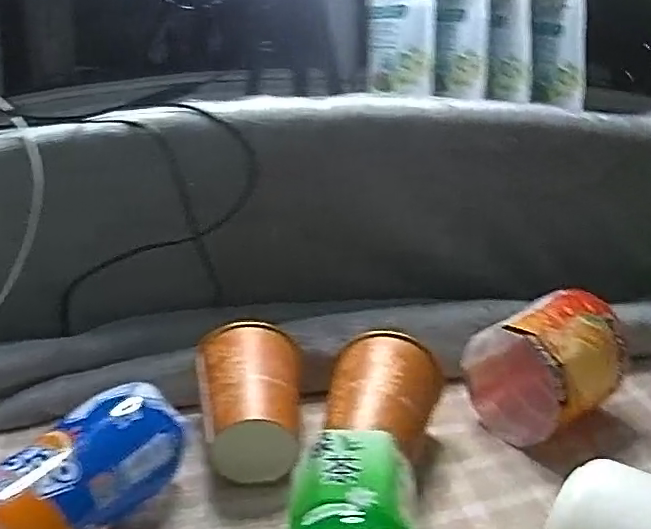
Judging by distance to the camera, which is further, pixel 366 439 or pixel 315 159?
pixel 315 159

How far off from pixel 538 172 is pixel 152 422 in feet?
1.189

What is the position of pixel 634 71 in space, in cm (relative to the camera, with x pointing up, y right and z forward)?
(52.3, 78.8, 138.7)

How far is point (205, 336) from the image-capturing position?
432 mm

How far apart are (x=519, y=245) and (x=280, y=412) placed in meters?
0.276

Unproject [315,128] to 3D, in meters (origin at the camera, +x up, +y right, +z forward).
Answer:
(0.099, -0.006, 0.439)

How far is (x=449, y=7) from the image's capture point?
62.9cm

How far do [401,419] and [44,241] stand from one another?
27.6cm

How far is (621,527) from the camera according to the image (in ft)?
0.715

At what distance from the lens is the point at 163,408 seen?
0.319 meters

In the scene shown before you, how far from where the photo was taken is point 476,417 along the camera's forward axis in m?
0.415

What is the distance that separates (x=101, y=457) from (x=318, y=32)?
39.5 cm

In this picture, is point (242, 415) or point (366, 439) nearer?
point (366, 439)

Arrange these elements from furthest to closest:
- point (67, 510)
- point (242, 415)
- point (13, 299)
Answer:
point (13, 299)
point (242, 415)
point (67, 510)

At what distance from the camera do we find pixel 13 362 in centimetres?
39.2

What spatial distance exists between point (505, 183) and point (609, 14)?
3.786 ft

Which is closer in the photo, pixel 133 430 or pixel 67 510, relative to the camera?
pixel 67 510

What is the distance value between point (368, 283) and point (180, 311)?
0.482 feet

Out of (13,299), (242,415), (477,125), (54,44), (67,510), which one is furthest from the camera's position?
(54,44)

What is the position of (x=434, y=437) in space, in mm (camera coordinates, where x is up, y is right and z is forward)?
(-111, 73, 391)

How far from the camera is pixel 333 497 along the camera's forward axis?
251 mm

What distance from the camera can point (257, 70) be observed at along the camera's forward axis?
0.527m

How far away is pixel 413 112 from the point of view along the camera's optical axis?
45.7cm
